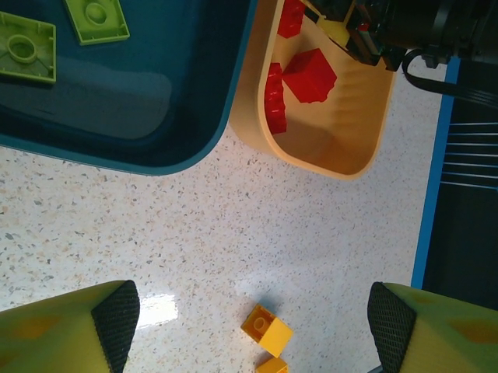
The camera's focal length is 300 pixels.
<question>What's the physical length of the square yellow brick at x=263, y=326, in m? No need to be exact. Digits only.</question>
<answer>0.05</answer>
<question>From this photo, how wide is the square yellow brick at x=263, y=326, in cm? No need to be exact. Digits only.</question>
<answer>3</answer>
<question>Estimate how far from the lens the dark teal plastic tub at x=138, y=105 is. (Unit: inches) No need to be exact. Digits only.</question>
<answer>9</answer>
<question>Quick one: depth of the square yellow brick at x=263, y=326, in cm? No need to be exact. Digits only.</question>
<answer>31</answer>
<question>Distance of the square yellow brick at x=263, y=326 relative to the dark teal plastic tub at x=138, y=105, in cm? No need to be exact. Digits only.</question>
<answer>24</answer>
